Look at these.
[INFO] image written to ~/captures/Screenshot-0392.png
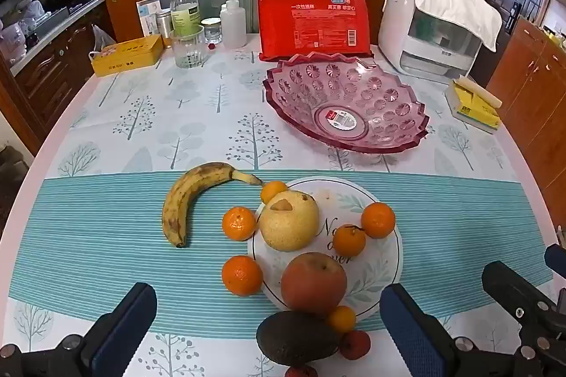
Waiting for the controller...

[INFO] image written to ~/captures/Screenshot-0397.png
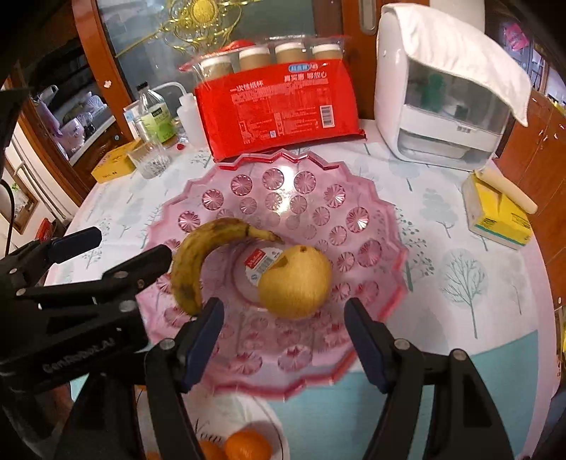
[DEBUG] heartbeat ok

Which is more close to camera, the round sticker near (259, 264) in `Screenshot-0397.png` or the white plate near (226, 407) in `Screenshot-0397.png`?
The white plate
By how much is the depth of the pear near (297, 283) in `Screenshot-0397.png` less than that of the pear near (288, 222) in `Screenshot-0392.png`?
0.108 meters
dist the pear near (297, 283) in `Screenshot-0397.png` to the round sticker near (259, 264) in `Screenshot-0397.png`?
0.091 meters
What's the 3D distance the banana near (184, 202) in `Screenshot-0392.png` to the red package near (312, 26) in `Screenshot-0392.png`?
0.480 meters
